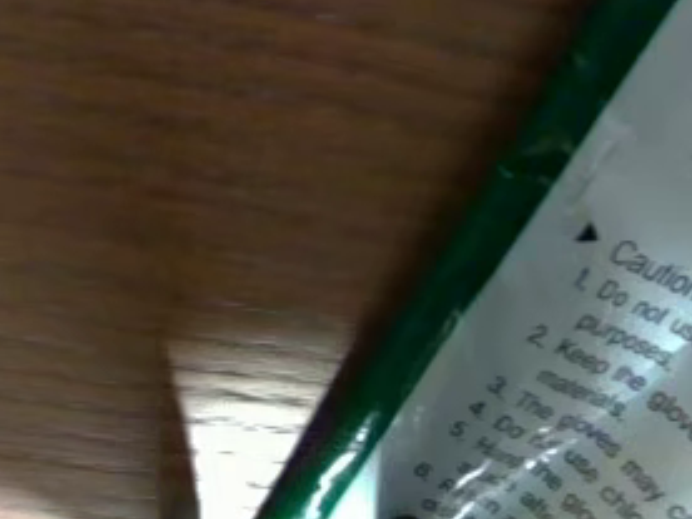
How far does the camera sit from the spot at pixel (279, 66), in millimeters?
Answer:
About 73 mm.
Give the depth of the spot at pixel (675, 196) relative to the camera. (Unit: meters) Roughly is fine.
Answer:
About 0.08 m.
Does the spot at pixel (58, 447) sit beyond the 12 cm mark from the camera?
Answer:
No.
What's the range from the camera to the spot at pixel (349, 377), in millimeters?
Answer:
About 87 mm.
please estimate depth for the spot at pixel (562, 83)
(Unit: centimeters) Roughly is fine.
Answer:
About 8 cm.
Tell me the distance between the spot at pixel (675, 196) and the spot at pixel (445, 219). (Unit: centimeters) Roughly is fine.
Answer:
About 2 cm.
